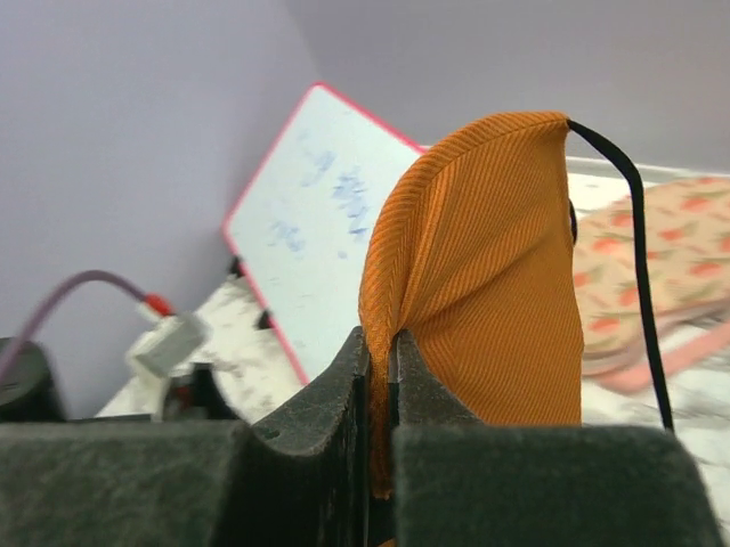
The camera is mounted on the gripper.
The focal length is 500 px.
is the point at (607,197) nearer to camera compared to the point at (119,229)
Answer yes or no. yes
Along the viewing direction, how far away is the point at (527,197)? Tell me briefly. The camera is 164mm from the point at (527,197).
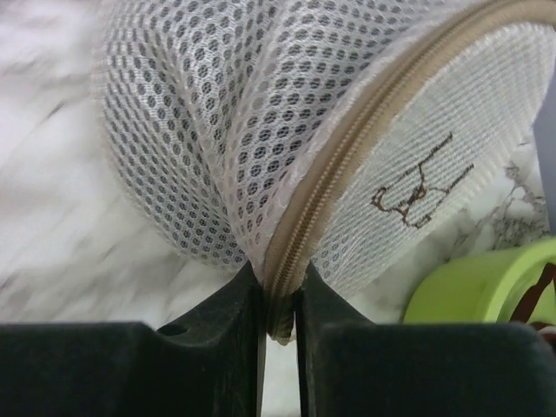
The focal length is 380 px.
is the point at (83,209) nearer to camera compared to the point at (334,125)
Answer yes or no. no
Along the viewing direction, how far away is the point at (548,289)? Tell me briefly. The camera is 306mm from the point at (548,289).
